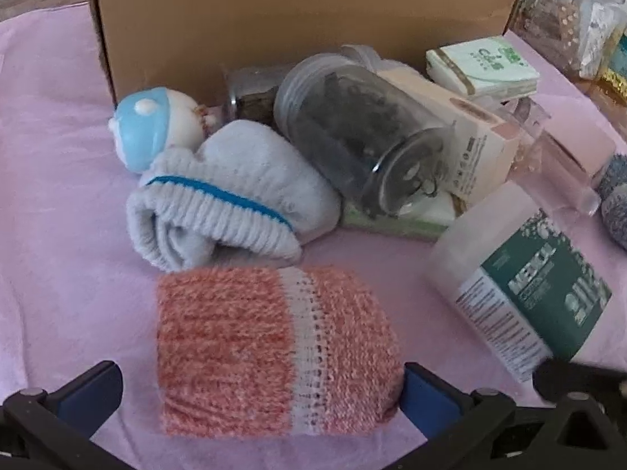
Which of the small doll and the white sock roll is the camera farther from?
Answer: The small doll is the more distant one.
Looking at the picture, what's the actual width of the rolled pink sock?
Answer: 8.0 centimeters
